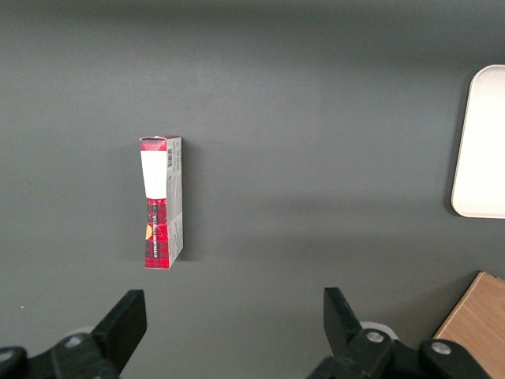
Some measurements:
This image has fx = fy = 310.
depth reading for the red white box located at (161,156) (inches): 17
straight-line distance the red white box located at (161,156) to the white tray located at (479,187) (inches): 22
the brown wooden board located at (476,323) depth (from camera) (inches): 21
